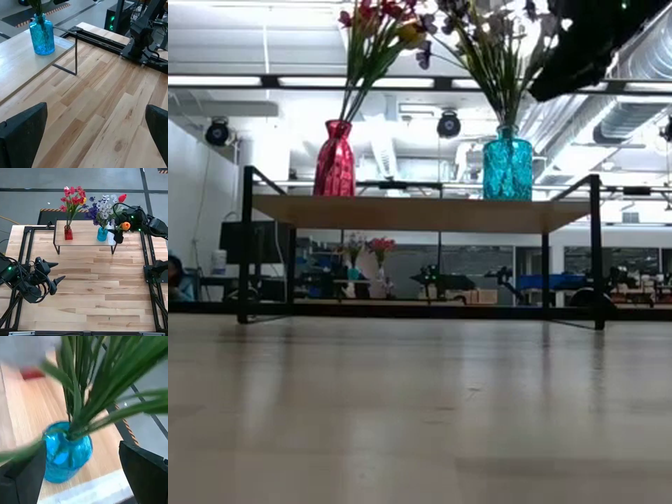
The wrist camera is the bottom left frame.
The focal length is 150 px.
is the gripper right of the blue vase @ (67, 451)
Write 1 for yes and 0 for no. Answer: 1
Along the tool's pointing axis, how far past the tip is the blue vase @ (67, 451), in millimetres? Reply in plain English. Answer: The remaining forward travel before the fingers are even with the blue vase @ (67, 451) is 54 mm.
